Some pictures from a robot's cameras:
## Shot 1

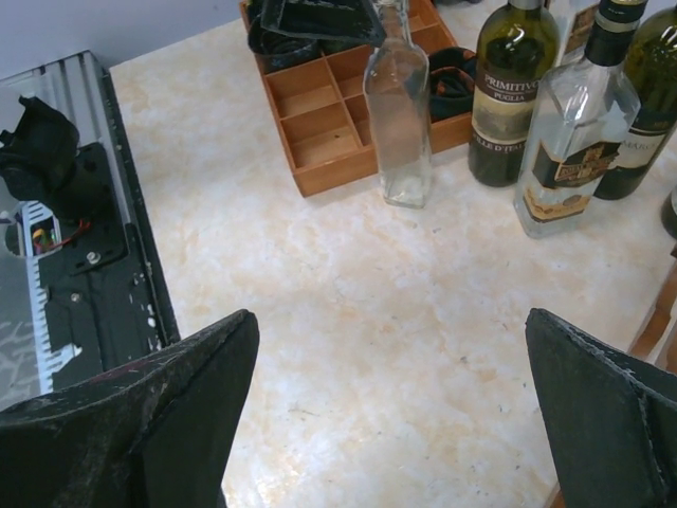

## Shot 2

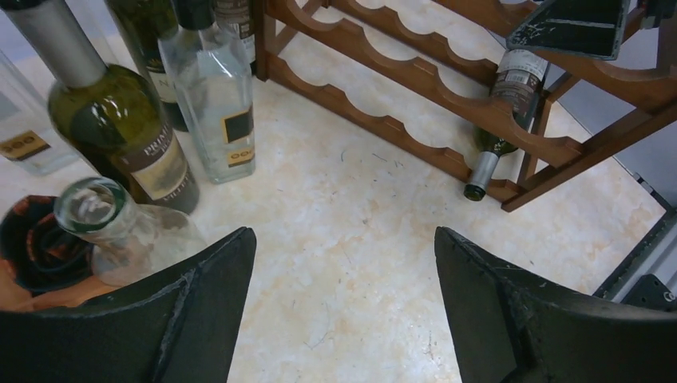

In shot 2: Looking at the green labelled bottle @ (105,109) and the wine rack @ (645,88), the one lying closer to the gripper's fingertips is the green labelled bottle.
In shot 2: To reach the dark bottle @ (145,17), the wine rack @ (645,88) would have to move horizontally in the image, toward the left.
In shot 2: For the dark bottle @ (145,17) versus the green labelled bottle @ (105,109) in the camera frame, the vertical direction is up.
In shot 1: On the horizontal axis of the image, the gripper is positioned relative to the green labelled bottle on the left.
